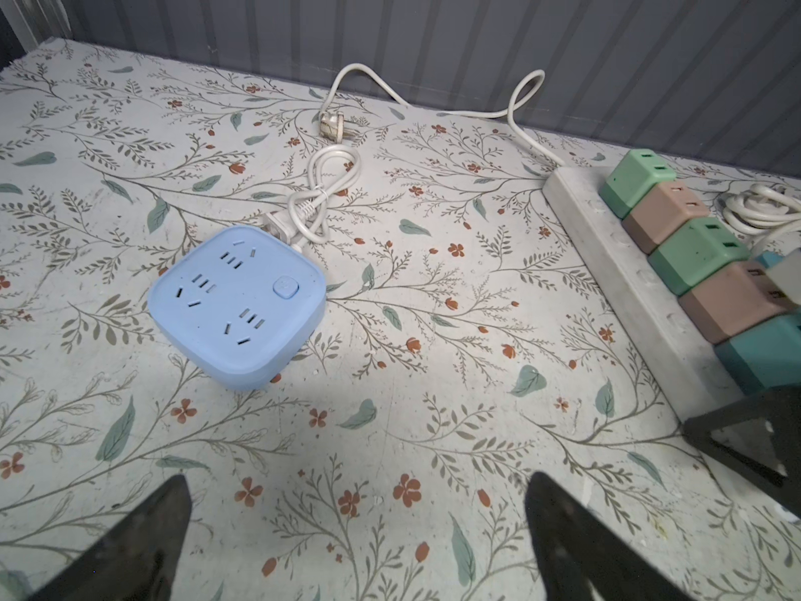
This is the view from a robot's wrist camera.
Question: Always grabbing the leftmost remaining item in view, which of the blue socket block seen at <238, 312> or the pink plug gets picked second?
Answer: The pink plug

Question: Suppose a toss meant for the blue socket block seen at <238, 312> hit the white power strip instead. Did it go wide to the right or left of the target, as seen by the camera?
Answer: Right

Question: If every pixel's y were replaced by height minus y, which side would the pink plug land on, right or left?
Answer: Right

